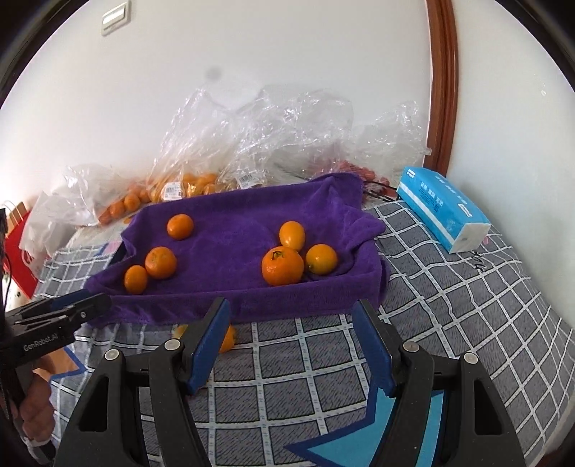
distance camera the spot at pixel (399,111)
Answer in cm. Tell me briefly.
Around 36.5 centimetres.

Which is at a greater distance from the camera, the spot at pixel (294,110) or the spot at pixel (310,422)? Answer in a sentence.
The spot at pixel (294,110) is the farther one.

What's the distance from my viewpoint to the spot at pixel (202,184), in cm? Tell me briefly.
Maybe 39.2 centimetres.

Measure the straight-line distance from the spot at pixel (294,110) to the spot at pixel (399,111). Answer in cm. Tell me briefly.
Best guess: 27.6 centimetres.

Find the distance between the spot at pixel (394,296) and the spot at pixel (241,156). Answer in cm. Tell me briefly.
Around 32.3 centimetres.

So how far away from us is the spot at pixel (394,296) in this picture, in cm? Answer in a sentence.
I'd say 21.1 centimetres.

